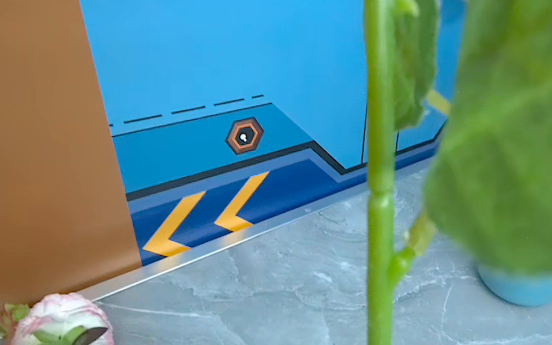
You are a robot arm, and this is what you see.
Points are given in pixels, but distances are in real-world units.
The distance from the spot at pixel (497, 342) to the spot at pixel (290, 193) is 0.325m.
The distance between the camera and the spot at pixel (290, 193) comes out to 0.615m.
Of the spot at pixel (497, 342) and the spot at pixel (270, 50), the lower depth value goes to the spot at pixel (497, 342).
Comparing the spot at pixel (234, 338) with the spot at pixel (220, 180), the nearer to the camera is the spot at pixel (234, 338).
Taking depth into account, the spot at pixel (220, 180) and the spot at pixel (206, 65) are 0.138m apart.
The camera sees the spot at pixel (206, 65) at a depth of 0.476m.
The distance from the spot at pixel (348, 259) to the spot at pixel (234, 338) is 0.160m.
The spot at pixel (348, 259) is at a depth of 0.520m.
